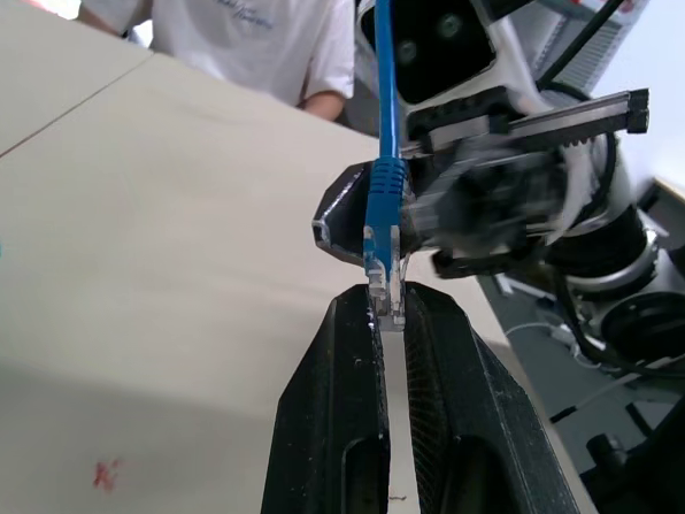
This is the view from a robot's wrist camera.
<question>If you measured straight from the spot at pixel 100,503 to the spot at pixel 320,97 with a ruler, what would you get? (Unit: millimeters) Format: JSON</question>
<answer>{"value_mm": 886}</answer>
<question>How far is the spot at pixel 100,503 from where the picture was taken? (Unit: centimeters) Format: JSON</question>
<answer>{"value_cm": 16.0}</answer>
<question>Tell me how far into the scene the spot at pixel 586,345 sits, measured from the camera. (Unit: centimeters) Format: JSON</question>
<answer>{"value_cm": 29.5}</answer>
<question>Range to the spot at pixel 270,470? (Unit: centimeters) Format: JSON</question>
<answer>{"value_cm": 6.0}</answer>
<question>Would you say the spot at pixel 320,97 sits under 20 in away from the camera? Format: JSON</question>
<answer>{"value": false}</answer>
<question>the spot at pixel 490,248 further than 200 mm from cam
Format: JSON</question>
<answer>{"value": false}</answer>
